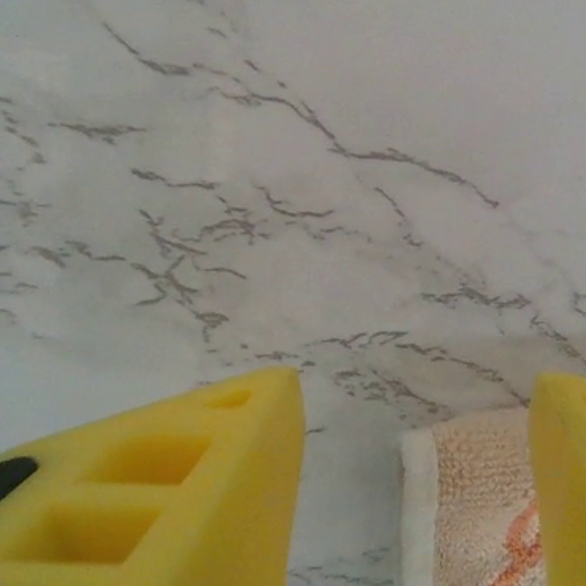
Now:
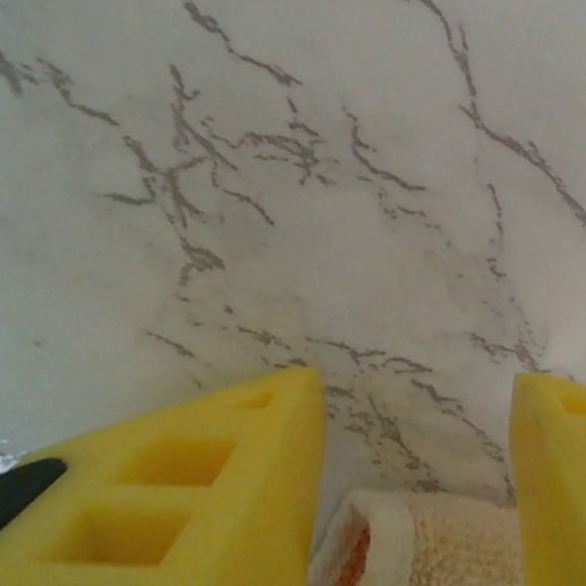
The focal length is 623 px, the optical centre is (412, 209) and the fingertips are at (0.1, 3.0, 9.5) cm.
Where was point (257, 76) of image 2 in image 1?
[192, 192]
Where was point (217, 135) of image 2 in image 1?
[185, 238]
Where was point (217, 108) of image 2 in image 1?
[177, 222]
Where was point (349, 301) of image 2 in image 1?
[321, 307]
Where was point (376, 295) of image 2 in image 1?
[337, 295]
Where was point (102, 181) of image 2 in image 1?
[131, 297]
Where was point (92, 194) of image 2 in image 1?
[128, 307]
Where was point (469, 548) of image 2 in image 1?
[492, 450]
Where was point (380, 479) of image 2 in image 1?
[412, 429]
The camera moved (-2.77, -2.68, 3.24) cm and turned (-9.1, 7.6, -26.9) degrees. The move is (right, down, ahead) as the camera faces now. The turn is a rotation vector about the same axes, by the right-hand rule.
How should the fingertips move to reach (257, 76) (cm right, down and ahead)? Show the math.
In image 1: (192, 192)
Lens distortion: small
Without the rotation = (192, 192) rotated by (9.1, -7.6, 26.9) degrees = (147, -36)
Shift in y = -36 - 76 = -112 px
Pixels from centre = -36 - 209 = -245 px
Depth = (focal length · move down - pixels from centre · move ahead) / shift = (623 · (-2.68) - (-245) · 3.24) / (-112) = (-1669.64 - (-793.8)) / (-112) = -875.84 / (-112) = 7.8 cm
Right of the camera = (x - centre x) · depth / focal length = (257 - 412) · 7.8 / 623 = -1.9 cm
Down from the camera = (y - centre y) · depth / focal length = (76 - 209) · 7.8 / 623 = -1.7 cm
Offset = (right, down, depth) - fingertips = (-1.9, -1.7, 7.8) - (0.1, 3.0, 9.5) = (-2.0, -4.7, -1.7) cm
Is that point where the fingertips would close? no
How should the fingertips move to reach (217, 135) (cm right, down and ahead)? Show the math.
In image 1: (185, 238)
Lens distortion: small
Without the rotation = (185, 238) rotated by (9.1, -7.6, 26.9) degrees = (120, 6)
Shift in y = 6 - 135 = -129 px
Pixels from centre = 6 - 209 = -203 px
Depth = (focal length · move down - pixels from centre · move ahead) / shift = (623 · (-2.68) - (-203) · 3.24) / (-129) = (-1669.64 - (-657.72)) / (-129) = -1011.92 / (-129) = 7.8 cm
Right of the camera = (x - centre x) · depth / focal length = (217 - 412) · 7.8 / 623 = -2.4 cm
Down from the camera = (y - centre y) · depth / focal length = (135 - 209) · 7.8 / 623 = -0.9 cm
Offset = (right, down, depth) - fingertips = (-2.4, -0.9, 7.8) - (0.1, 3.0, 9.5) = (-2.5, -3.9, -1.7) cm
Is that point where the fingertips would close? no
